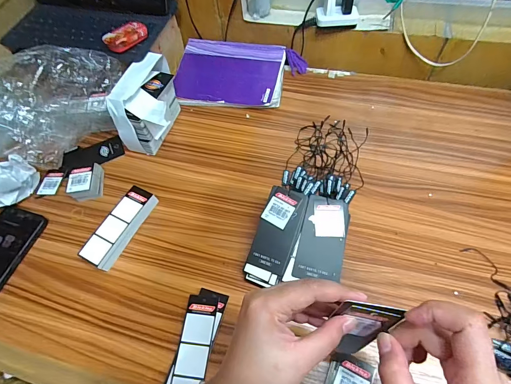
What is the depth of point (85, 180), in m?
0.461
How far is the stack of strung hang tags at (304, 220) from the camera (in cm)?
39.5
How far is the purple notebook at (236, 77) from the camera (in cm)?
58.9
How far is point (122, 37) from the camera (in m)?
0.482
